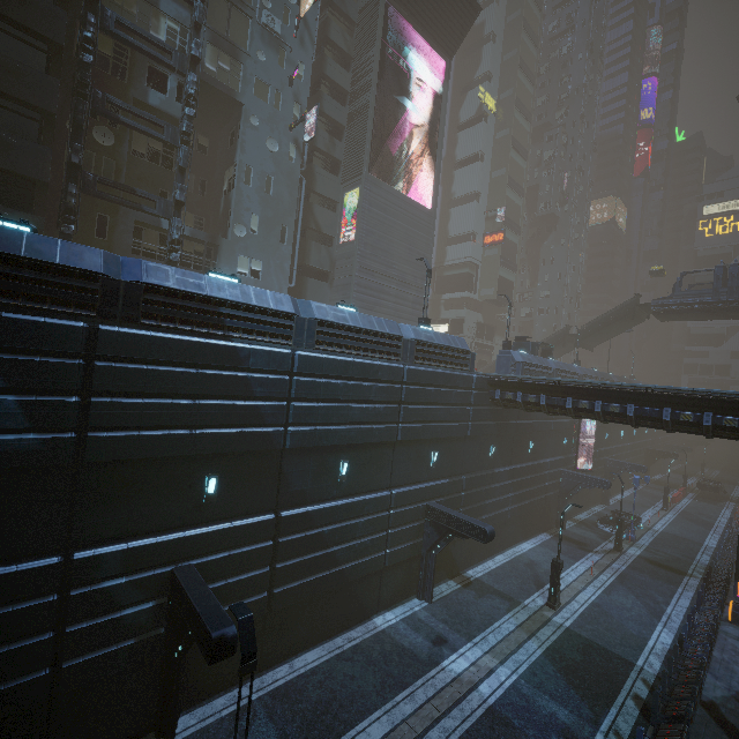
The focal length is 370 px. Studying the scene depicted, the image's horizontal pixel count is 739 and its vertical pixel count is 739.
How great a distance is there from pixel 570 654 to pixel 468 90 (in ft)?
230

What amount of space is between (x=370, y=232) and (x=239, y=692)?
1136 inches

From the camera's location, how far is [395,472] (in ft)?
58.6

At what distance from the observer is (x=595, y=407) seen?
59.9 ft

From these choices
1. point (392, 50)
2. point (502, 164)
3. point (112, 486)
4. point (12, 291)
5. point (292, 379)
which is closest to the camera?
point (12, 291)

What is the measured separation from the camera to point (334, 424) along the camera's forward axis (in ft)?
50.0

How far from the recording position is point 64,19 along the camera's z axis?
52.4ft

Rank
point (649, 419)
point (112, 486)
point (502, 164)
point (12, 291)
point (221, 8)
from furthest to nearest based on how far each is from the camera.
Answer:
point (502, 164), point (221, 8), point (649, 419), point (112, 486), point (12, 291)

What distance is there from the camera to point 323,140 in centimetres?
3025

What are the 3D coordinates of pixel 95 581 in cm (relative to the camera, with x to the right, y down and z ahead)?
(-748, 578, 1008)

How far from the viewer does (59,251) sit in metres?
9.62

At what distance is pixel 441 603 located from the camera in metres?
19.0

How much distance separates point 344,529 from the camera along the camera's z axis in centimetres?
1566

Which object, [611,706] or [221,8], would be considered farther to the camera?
[221,8]

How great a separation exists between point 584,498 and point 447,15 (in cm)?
4652

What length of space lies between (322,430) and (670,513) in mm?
42998

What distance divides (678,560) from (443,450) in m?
21.9

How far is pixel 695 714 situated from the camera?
13.6 m

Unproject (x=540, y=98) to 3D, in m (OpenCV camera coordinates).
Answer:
(31.76, -50.15, 68.44)

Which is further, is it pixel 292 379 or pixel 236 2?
pixel 236 2

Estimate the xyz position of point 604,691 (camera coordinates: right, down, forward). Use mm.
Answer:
(9147, 12518, 14383)

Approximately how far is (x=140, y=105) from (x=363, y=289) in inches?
693

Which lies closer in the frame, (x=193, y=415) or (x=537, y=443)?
(x=193, y=415)
